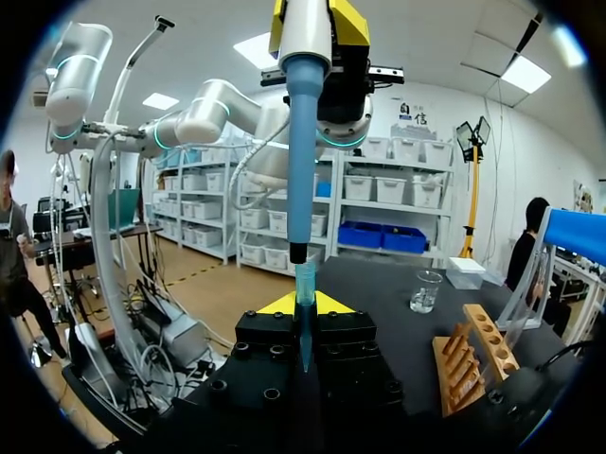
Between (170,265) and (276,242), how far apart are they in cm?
147.8

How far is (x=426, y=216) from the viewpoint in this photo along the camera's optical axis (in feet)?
6.792

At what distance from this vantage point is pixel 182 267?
215.7 centimetres

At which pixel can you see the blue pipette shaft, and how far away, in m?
(301,161), 0.076 m

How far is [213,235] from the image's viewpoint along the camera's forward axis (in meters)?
2.766

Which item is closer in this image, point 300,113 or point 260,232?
point 300,113

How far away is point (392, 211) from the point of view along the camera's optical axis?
2225 millimetres

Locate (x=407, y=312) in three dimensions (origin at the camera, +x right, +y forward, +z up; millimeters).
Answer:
(221, 365, -201)

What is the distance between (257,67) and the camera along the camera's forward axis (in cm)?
202.4

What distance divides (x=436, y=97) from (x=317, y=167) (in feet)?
6.207

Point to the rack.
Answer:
[469,363]

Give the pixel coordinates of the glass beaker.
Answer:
(426,292)

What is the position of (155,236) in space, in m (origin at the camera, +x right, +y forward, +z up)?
(-3.114, 3.249, -0.327)

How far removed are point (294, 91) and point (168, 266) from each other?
2.795 metres

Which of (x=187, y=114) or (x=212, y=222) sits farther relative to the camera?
(x=212, y=222)

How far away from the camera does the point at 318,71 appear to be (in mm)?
69

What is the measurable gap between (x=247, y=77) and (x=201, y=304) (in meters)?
2.932

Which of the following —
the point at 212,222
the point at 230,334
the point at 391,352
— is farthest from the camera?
the point at 212,222

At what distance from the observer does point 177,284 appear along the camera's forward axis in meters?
1.725

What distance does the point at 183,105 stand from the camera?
290.1 cm
